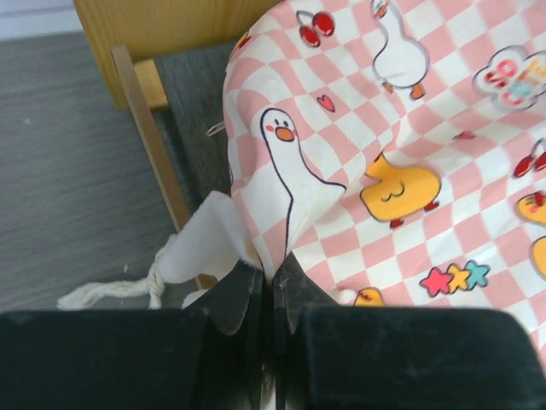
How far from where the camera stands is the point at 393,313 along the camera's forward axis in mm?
34

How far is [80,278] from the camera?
29.2 cm

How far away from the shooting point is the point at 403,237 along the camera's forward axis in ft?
0.570

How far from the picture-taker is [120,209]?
307mm

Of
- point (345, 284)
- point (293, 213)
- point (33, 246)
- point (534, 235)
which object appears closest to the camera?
point (293, 213)

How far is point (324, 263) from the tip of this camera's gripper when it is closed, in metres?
0.031

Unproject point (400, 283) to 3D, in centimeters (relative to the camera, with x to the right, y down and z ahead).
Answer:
(6.1, 3.7, 17.5)

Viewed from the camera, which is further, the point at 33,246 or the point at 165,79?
the point at 33,246

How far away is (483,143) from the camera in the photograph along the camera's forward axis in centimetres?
18.0

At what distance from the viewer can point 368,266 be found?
0.560 ft

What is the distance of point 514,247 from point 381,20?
0.445ft

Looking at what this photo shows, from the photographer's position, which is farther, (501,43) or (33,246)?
(33,246)

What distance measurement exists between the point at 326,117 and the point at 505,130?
3.78 inches

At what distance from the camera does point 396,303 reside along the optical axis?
0.174 m

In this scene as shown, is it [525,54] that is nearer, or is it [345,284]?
[345,284]

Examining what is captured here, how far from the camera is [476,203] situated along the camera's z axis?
0.180 m

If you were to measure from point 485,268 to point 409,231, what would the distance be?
0.153ft

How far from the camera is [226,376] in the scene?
51mm

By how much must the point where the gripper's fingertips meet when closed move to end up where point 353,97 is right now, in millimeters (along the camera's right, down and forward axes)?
(41, -70, 28)

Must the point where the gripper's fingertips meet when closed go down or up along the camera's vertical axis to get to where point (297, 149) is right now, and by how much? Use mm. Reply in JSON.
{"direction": "up", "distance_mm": 40}

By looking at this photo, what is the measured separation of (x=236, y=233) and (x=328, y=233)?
0.061 meters

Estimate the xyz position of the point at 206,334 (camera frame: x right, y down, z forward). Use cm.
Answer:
(-0.7, 1.3, 3.8)

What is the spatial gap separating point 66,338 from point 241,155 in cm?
10.9

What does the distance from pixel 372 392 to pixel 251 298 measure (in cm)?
6.1

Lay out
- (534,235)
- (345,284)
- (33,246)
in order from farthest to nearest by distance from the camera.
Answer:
(33,246), (534,235), (345,284)

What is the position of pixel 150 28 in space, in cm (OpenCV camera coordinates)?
(-7.4, -10.6, 22.1)

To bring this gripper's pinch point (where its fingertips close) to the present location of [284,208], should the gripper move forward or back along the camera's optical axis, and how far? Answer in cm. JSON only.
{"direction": "back", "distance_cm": 2.5}
